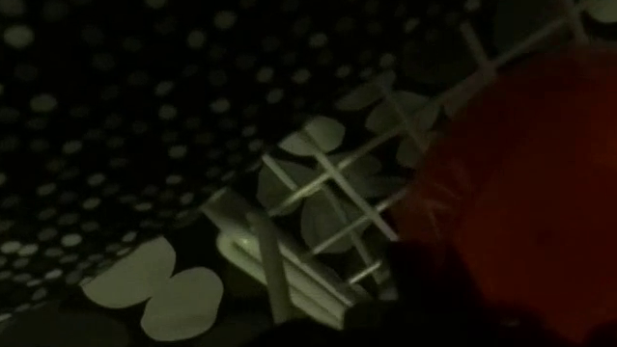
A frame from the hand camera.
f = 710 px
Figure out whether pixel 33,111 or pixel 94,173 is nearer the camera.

pixel 33,111

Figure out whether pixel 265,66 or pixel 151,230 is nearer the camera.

pixel 265,66

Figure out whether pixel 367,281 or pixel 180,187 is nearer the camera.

pixel 180,187

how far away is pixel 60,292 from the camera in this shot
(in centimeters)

18.8

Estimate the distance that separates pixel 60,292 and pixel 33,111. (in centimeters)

7.2

